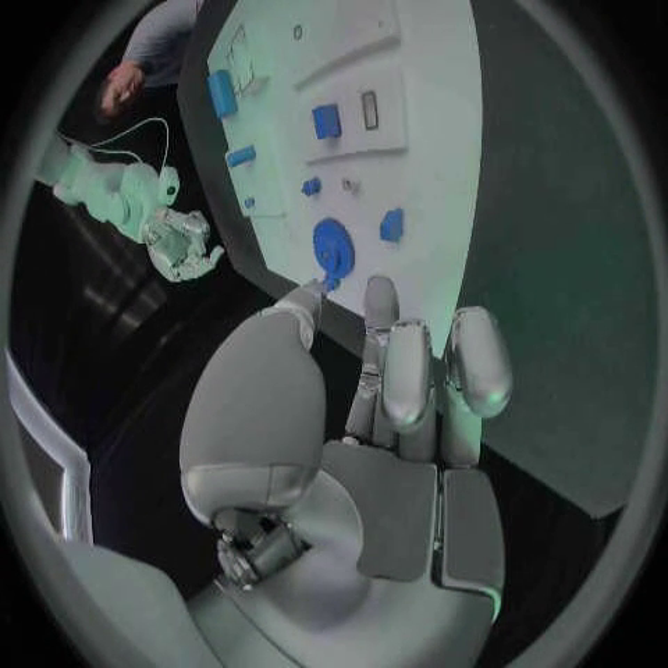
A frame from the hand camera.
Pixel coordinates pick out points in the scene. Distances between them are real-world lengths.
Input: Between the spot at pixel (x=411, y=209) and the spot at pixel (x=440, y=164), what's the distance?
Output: 3.9 cm
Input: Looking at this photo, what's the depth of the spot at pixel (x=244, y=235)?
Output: 42.9 cm
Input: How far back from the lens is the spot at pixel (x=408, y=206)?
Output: 13.5 cm
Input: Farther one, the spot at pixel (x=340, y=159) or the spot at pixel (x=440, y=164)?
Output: the spot at pixel (x=340, y=159)
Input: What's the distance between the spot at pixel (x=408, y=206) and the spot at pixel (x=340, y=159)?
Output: 7.4 cm
